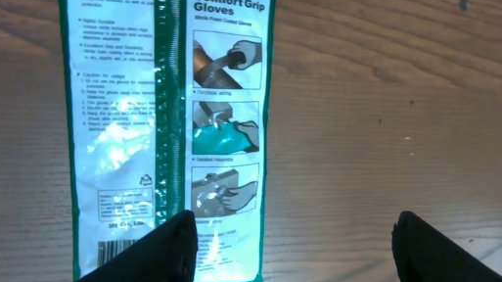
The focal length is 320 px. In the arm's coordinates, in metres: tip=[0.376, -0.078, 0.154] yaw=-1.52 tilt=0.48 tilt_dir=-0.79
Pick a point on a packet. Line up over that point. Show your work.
Packet: at (167, 1)
Going straight down, the gripper lands at: (218, 135)
Error right in the image ≈ -0.031 m
Error up in the image ≈ 0.090 m
Image right, in the arm's axes = (cos(yaw), sin(yaw)) = (cos(-1.52), sin(-1.52)) = (0.051, -0.999)
Image up, in the arm's axes = (-sin(yaw), cos(yaw)) = (0.999, 0.051)
Move = error right · image right + error up · image up = -0.031 · (0.051, -0.999) + 0.090 · (0.999, 0.051) = (0.088, 0.036) m
Goal = tip + move = (0.376, -0.078) + (0.088, 0.036) = (0.464, -0.042) m
Distance to move = √(0.088² + 0.036²) = 0.095 m
Lined up already (within 0.02 m)? 0.095 ≥ 0.02, so no
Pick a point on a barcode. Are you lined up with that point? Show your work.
Barcode: at (109, 248)
Going straight down, the gripper lands at: (218, 135)
Error right in the image ≈ -0.077 m
Error up in the image ≈ -0.078 m
Image right, in the arm's axes = (cos(yaw), sin(yaw)) = (cos(-1.52), sin(-1.52)) = (0.051, -0.999)
Image up, in the arm's axes = (-sin(yaw), cos(yaw)) = (0.999, 0.051)
Move = error right · image right + error up · image up = -0.077 · (0.051, -0.999) + (-0.078) · (0.999, 0.051) = (-0.082, 0.073) m
Goal = tip + move = (0.376, -0.078) + (-0.082, 0.073) = (0.294, -0.005) m
Distance to move = √((-0.082)² + 0.073²) = 0.110 m
Lined up (within 0.02 m)? 0.110 ≥ 0.02, so no
